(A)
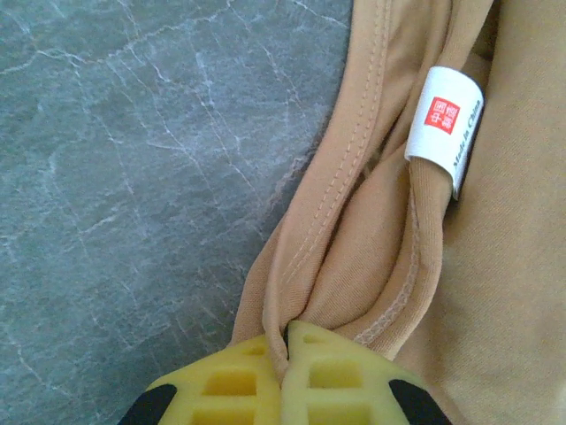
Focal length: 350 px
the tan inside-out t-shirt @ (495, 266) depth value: 92 mm
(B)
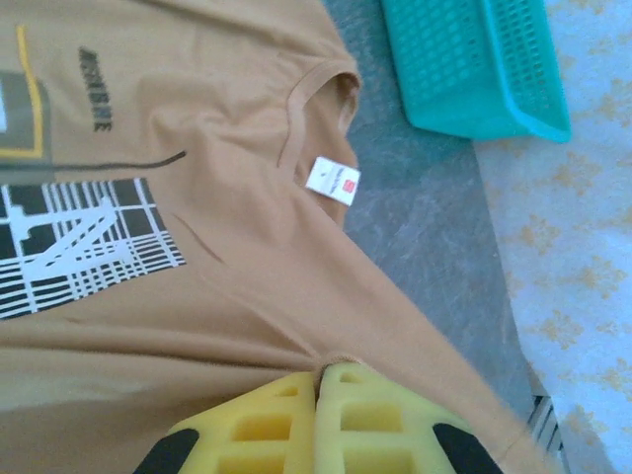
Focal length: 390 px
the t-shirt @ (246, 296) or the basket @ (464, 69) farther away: The basket
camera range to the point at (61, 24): 178 mm
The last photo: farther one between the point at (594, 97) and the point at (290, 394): The point at (594, 97)
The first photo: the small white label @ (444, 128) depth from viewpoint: 92 mm
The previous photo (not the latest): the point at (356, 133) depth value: 102 mm
